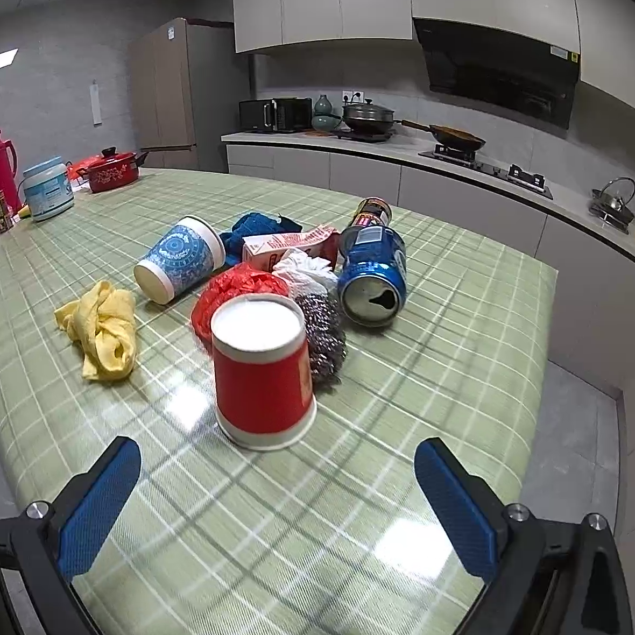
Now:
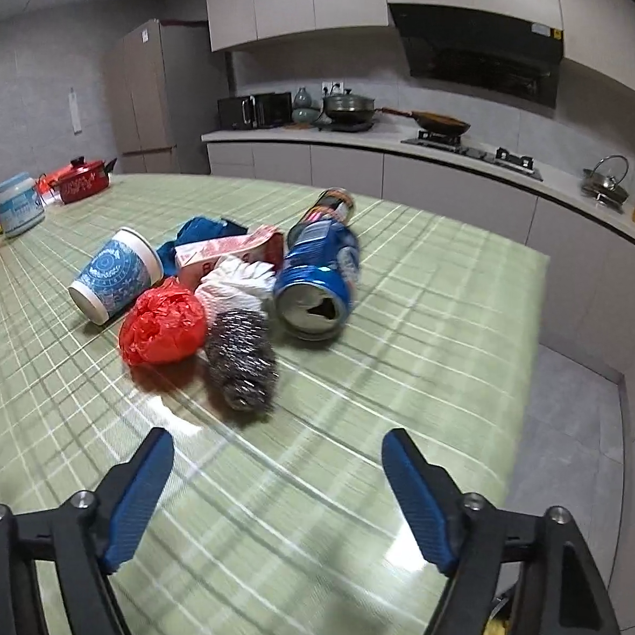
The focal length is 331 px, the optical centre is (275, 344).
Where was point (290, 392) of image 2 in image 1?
[356, 367]
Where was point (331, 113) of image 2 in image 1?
[350, 121]
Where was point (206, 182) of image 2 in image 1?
[242, 181]
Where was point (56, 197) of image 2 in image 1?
[84, 186]
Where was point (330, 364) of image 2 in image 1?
[386, 346]
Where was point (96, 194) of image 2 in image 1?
[127, 185]
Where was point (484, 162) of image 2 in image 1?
[497, 178]
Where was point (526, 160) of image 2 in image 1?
[538, 178]
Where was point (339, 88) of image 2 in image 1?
[359, 98]
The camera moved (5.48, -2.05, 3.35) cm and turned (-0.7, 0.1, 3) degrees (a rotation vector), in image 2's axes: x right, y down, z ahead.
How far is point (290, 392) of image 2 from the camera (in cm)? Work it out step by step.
Match in image 1: (356, 367)
Lens distortion: small
With the camera's turn undone = (356, 367) rotated by (0.7, -0.1, -3) degrees = (356, 359)
Parallax in x = 356 − 290 = 66 px
Pixels from centre = 356 − 275 = 81 px
Depth = (focal length × move right − pixels from centre × move ahead) / parallax = (331 × 5.48 − 81 × 3.35) / 66 = (1813.88 − 271.35) / 66 = 1542.53 / 66 = 23.4 cm
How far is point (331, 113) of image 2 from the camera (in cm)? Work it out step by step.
Match in image 1: (350, 121)
Lens distortion: too large to triangulate
Depth by eye ≈ 156.6 cm
